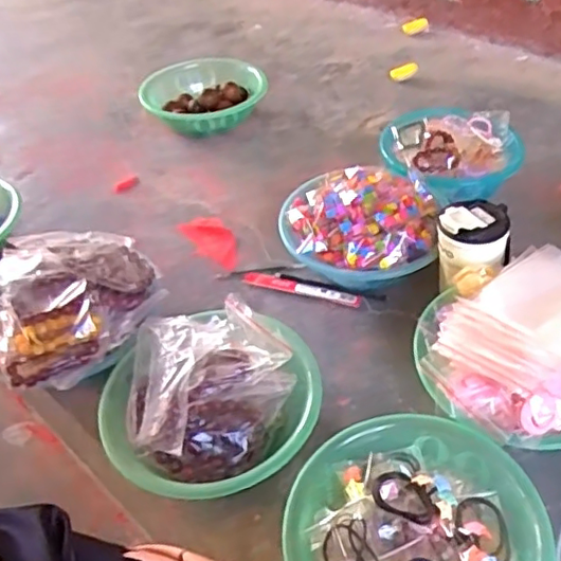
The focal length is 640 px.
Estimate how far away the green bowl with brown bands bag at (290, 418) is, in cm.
72.5
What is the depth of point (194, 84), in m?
1.188
